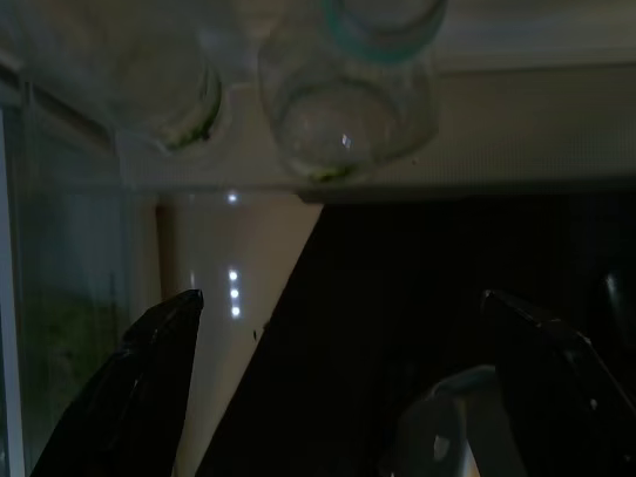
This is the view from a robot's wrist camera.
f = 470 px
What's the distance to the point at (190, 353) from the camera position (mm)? 100 mm.
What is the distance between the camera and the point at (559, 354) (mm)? 78 mm.
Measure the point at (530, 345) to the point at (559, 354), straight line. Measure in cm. 0.9 cm.
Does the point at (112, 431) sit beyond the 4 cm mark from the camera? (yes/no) Yes.
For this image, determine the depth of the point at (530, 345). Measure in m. 0.087 m.
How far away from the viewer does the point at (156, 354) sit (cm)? 7.9 cm.
